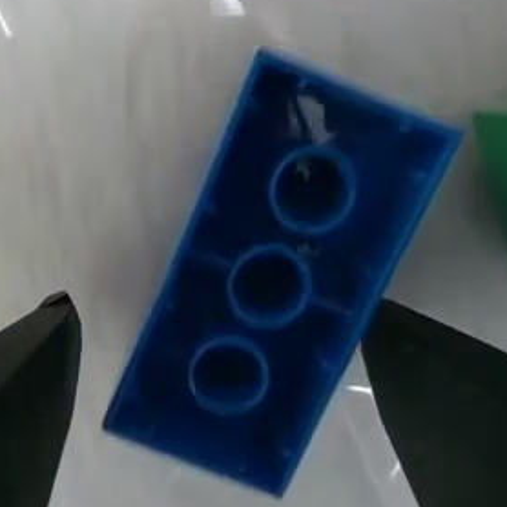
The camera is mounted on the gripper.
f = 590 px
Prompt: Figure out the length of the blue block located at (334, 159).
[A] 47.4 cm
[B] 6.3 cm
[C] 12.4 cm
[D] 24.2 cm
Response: [B]

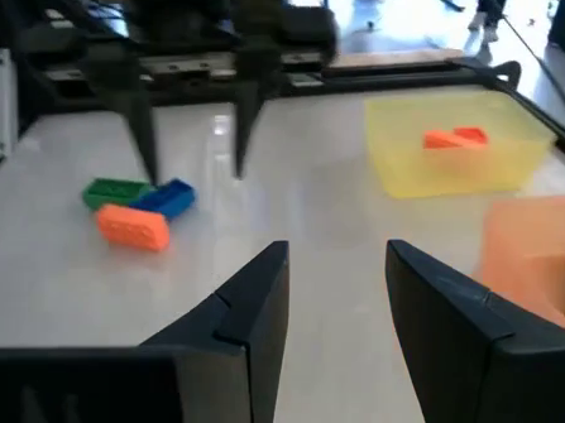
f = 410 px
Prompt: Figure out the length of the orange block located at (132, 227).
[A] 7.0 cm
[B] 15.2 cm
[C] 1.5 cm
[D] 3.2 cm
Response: [A]

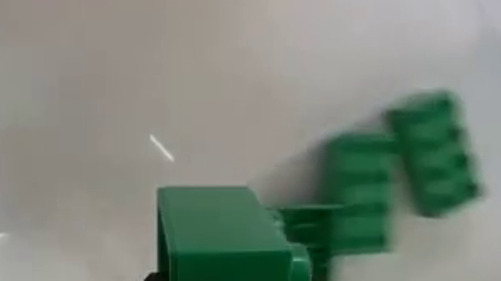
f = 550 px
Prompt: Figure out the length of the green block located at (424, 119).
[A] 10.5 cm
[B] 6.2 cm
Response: [B]

